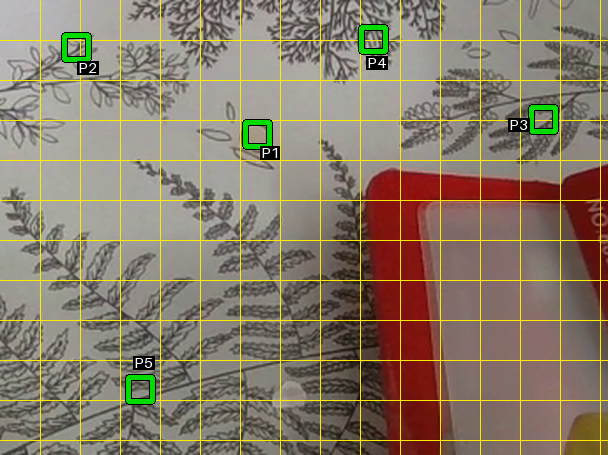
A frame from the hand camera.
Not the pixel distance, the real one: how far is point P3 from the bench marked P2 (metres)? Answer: Around 0.115 metres.
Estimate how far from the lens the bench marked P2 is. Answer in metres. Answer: Around 0.154 metres.
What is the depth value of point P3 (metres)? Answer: Around 0.179 metres.
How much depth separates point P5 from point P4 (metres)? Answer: Around 0.030 metres.
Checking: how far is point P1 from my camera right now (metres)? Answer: Around 0.160 metres.
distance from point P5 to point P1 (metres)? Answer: Around 0.063 metres.
